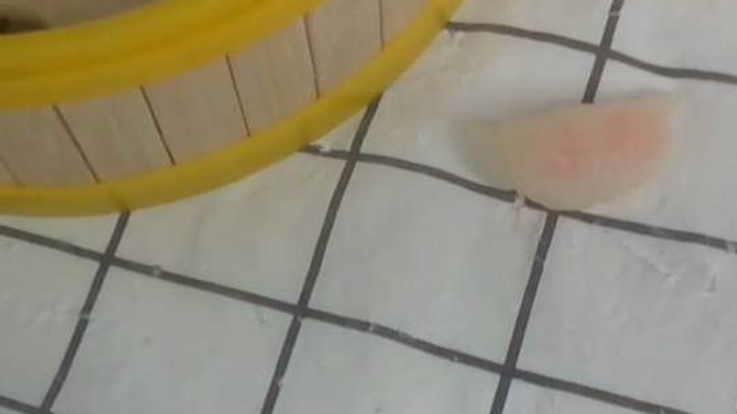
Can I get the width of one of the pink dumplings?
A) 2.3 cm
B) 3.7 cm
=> A)
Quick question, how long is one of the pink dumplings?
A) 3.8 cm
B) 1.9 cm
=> A)
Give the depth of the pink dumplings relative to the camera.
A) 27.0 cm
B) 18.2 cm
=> A)
